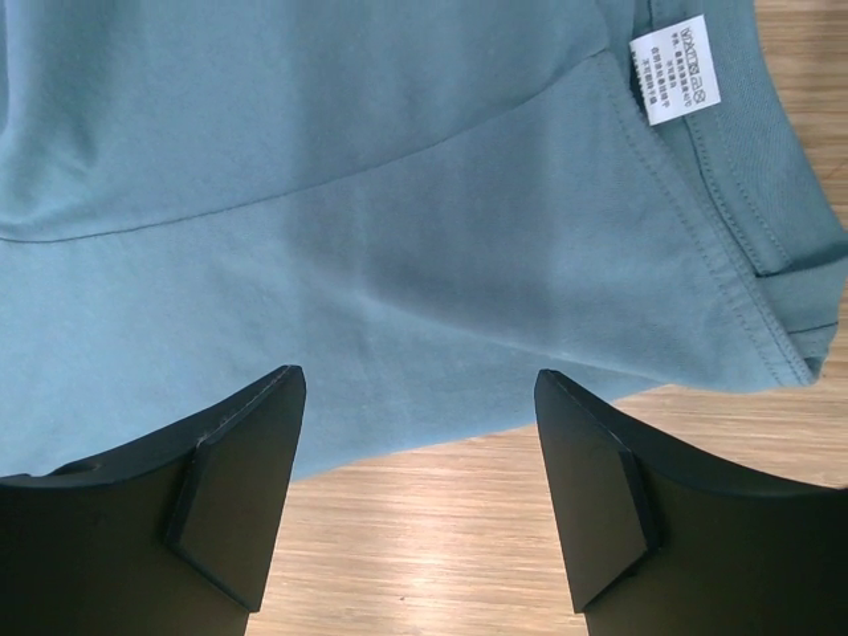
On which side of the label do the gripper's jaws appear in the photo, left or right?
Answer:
left
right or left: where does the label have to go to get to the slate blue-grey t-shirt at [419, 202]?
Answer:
left
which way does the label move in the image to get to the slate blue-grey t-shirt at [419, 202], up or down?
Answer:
down
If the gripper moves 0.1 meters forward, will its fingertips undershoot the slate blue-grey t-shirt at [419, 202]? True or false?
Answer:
false
